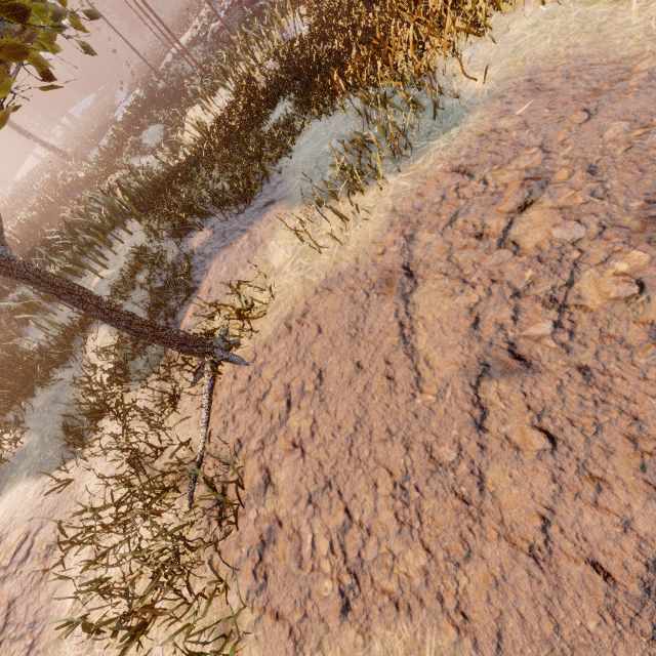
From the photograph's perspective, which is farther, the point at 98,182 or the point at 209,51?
the point at 209,51

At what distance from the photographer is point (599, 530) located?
1.76 m

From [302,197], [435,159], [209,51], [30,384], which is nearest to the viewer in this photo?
[435,159]

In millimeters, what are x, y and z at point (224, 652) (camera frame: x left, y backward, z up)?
(811, -2582, -2554)

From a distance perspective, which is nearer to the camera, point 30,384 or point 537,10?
point 537,10

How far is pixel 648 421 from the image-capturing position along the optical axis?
1.83 meters

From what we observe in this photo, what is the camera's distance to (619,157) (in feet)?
8.31

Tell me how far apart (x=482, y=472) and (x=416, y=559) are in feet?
2.38

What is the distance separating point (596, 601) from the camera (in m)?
1.66

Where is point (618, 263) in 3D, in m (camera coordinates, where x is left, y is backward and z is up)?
(-1.98, -2.24, 0.44)

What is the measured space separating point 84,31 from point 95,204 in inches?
386

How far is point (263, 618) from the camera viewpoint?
255 centimetres

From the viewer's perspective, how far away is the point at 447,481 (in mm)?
2277

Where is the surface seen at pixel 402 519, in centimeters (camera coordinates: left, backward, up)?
(-53, -234, -136)

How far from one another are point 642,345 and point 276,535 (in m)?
3.00

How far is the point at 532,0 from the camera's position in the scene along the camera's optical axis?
3.91 metres

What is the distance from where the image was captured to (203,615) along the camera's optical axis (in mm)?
2562

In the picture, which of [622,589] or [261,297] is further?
[261,297]

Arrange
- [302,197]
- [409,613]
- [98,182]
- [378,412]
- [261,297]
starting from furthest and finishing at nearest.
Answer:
[98,182]
[302,197]
[261,297]
[378,412]
[409,613]

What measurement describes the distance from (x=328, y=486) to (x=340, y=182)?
3.70m

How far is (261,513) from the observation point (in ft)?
9.86

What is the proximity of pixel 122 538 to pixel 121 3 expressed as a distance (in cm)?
9488

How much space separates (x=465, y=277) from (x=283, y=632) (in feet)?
10.3
